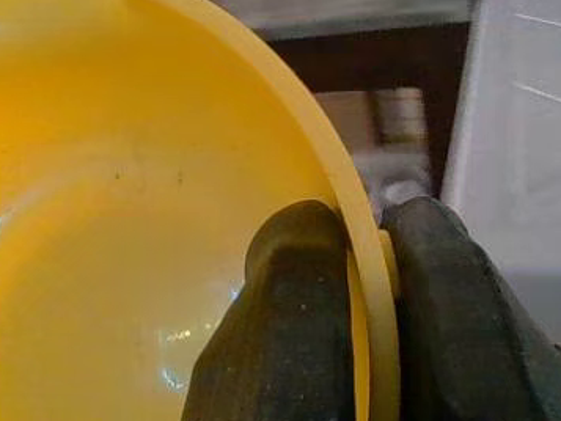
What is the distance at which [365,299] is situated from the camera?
0.073m

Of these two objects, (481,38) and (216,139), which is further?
(481,38)

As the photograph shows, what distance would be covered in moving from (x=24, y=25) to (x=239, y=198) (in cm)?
5.3

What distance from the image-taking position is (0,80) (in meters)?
0.128

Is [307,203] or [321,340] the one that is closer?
[321,340]

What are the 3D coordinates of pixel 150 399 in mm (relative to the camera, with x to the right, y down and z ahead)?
(-26, 37, 129)

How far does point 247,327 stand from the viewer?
0.214 feet

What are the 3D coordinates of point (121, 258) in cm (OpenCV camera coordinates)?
(-3.3, 1.0, 13.4)

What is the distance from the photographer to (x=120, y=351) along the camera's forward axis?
132 millimetres

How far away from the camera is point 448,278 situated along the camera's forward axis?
0.070m

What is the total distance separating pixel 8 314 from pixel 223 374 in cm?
9.4

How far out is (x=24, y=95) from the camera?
0.424 ft

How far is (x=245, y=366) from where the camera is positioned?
0.203ft

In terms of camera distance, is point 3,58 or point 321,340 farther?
point 3,58

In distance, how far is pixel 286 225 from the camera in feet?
0.256

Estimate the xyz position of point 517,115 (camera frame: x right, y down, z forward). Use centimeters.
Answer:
(14.2, -5.7, 37.5)

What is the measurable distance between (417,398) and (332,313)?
1.2 centimetres

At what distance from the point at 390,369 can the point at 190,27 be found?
0.177 ft

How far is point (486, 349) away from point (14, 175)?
0.110 metres

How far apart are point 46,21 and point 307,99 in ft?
0.217

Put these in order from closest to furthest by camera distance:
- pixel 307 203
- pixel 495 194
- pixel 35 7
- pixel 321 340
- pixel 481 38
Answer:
pixel 321 340 < pixel 307 203 < pixel 35 7 < pixel 495 194 < pixel 481 38

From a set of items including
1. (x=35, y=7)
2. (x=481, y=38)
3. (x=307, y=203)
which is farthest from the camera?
(x=481, y=38)

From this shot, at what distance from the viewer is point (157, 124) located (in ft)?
0.405
